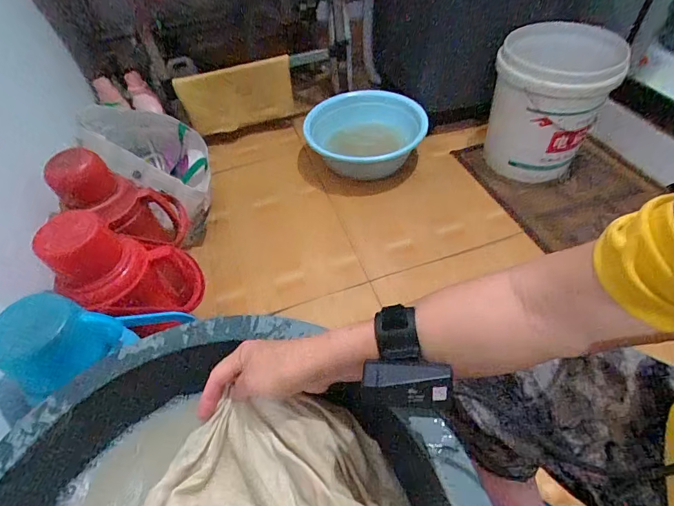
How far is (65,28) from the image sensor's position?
1.156 m

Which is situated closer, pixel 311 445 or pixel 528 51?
pixel 311 445

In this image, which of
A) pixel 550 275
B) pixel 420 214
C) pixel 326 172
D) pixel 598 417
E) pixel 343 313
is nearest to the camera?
pixel 550 275

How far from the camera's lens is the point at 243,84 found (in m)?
1.244

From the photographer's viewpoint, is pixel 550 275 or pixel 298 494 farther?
pixel 298 494

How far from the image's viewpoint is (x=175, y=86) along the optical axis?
1222 mm

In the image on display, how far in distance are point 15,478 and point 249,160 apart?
104.5 centimetres

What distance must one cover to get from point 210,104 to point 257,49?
24.7 cm

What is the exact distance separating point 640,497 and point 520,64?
35.84 inches

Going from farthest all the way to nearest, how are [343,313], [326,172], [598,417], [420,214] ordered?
[326,172]
[420,214]
[343,313]
[598,417]

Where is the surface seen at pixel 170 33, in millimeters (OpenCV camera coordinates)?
(-536, -704, 1249)

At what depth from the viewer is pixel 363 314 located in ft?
3.220

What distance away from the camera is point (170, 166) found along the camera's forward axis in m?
1.133

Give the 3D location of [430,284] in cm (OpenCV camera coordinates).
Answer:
(24.2, 8.1, 100.1)

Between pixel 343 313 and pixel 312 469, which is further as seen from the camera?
pixel 343 313

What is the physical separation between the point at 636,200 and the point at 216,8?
1320 mm

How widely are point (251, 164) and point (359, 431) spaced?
3.410 feet

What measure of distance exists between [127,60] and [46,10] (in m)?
0.231

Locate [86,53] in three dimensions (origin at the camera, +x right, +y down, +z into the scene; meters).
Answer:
(-0.791, -0.630, 1.230)

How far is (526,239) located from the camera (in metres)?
1.000

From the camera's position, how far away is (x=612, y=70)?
902 millimetres

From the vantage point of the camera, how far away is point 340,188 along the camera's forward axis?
50.53 inches

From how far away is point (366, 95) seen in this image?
4.053 feet
